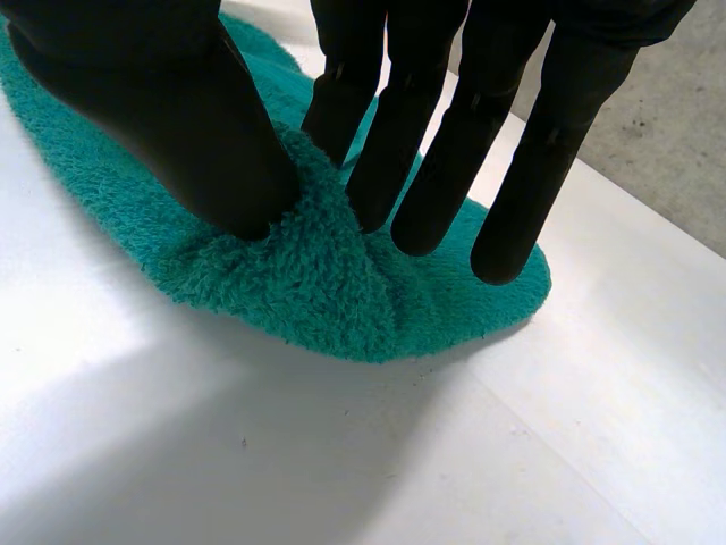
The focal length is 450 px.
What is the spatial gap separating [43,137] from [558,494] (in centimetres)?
24.8

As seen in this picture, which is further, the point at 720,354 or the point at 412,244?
the point at 720,354

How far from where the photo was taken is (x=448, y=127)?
13.1 cm

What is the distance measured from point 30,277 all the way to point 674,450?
27.8cm

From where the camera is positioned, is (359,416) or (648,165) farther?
(648,165)

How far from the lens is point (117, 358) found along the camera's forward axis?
0.136 m

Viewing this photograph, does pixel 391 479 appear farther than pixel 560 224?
No

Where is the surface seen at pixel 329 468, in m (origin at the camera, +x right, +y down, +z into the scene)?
(-0.009, 0.062, 0.139)

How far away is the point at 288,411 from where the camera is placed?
0.146 meters

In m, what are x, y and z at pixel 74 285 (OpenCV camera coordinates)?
(-0.095, 0.006, 0.148)

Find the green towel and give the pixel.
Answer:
(319, 285)

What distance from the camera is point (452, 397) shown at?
0.579ft

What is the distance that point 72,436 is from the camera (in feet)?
0.389

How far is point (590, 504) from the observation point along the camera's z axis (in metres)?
0.169

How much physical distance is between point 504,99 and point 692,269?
0.438 meters

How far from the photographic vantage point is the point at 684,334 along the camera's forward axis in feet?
1.020

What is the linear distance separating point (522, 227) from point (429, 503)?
0.304ft

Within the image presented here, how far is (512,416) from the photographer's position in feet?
0.600
